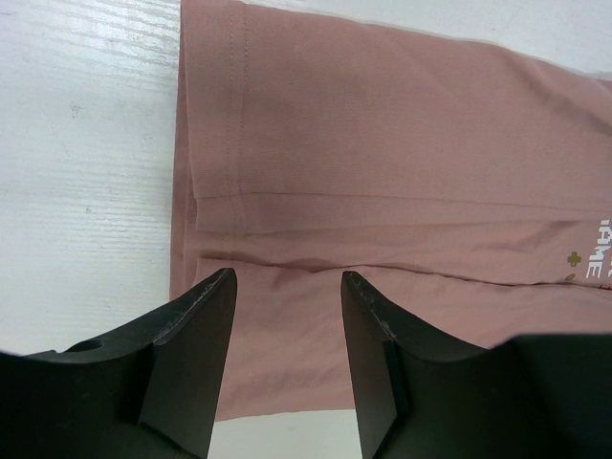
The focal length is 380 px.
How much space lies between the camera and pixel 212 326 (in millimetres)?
117

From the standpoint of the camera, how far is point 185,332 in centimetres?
9.0

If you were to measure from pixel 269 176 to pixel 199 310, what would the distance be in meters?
0.105

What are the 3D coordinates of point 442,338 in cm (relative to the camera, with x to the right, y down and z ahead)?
(3.0, 2.2, 8.0)

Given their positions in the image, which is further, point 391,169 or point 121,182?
point 391,169

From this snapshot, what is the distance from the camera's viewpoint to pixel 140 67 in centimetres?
16.8

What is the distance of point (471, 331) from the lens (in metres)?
0.269

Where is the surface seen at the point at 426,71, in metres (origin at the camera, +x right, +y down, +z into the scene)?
(0.064, -0.085, 0.192)

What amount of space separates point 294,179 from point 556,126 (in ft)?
0.529

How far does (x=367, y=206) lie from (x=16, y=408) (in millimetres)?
187

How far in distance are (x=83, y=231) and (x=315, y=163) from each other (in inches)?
4.87

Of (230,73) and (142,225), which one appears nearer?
(230,73)

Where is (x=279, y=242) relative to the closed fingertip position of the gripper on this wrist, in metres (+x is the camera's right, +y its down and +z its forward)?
(-0.007, -0.013, 0.060)

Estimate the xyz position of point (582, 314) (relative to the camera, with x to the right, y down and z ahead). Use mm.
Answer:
(216, 60, 283)

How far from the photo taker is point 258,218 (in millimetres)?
200

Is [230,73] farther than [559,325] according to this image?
No

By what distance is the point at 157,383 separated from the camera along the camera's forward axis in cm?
7.3

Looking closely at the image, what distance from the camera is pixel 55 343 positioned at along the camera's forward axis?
0.208 meters

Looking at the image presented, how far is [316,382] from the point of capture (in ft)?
0.832

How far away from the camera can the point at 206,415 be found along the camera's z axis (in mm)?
109

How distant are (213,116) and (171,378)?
0.130m

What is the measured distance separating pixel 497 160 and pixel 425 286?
0.088 m

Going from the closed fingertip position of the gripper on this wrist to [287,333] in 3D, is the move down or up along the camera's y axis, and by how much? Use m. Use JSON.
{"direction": "down", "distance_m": 0.044}

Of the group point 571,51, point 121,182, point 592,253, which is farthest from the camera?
point 592,253

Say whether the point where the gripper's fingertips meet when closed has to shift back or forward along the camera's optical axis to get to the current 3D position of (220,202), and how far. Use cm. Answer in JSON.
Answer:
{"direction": "forward", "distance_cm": 4.1}

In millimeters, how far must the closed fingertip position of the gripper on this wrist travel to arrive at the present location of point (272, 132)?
78

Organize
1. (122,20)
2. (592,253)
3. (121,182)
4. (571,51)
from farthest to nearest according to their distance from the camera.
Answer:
(592,253) > (571,51) > (121,182) > (122,20)
